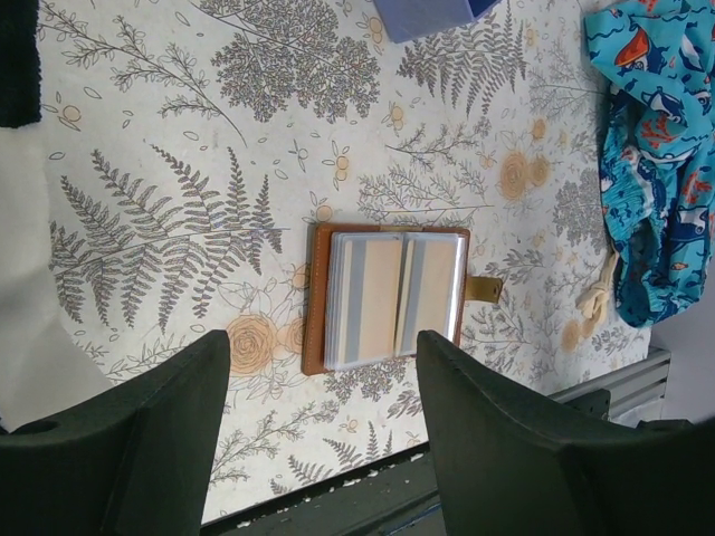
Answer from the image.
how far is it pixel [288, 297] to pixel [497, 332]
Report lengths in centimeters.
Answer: 24.0 centimeters
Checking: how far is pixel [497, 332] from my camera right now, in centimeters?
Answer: 46.8 centimeters
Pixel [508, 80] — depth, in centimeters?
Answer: 42.5 centimeters
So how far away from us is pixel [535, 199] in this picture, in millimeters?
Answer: 477 millimeters
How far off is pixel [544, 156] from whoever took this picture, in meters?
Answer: 0.475 meters
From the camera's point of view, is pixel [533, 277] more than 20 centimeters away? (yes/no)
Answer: yes
